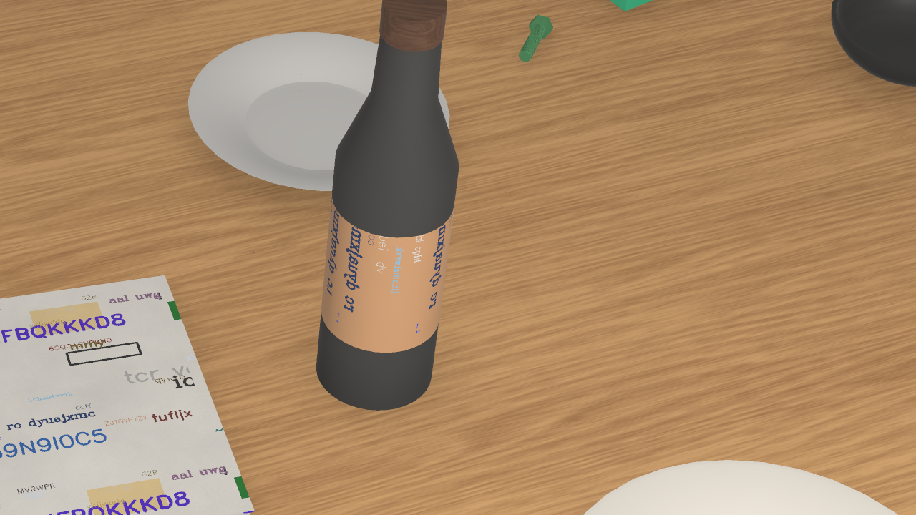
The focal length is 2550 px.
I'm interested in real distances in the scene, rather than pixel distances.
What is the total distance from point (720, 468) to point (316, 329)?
0.227 metres

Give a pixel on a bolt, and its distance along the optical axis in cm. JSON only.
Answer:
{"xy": [535, 36], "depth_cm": 154.4}

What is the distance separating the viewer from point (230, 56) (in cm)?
148.8

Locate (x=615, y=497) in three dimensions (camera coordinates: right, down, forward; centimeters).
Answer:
(7.6, 11.7, 124.1)

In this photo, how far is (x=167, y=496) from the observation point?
1222 mm

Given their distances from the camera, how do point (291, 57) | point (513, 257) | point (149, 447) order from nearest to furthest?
point (149, 447), point (513, 257), point (291, 57)

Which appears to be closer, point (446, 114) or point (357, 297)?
point (357, 297)

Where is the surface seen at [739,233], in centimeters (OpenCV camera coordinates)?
(15.9, -1.4, 143.5)

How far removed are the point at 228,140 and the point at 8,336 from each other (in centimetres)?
20.0

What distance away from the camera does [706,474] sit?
4.139 ft

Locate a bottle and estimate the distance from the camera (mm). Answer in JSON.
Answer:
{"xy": [390, 222], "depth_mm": 1215}

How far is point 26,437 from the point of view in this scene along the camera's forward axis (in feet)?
4.074

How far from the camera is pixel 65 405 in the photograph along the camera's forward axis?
1.262 m

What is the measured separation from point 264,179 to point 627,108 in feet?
0.787

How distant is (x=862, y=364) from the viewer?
1.361m

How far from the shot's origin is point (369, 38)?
1.542 metres

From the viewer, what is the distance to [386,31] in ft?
3.834

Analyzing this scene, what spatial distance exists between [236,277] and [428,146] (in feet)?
0.662

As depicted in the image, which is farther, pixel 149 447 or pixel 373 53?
pixel 373 53
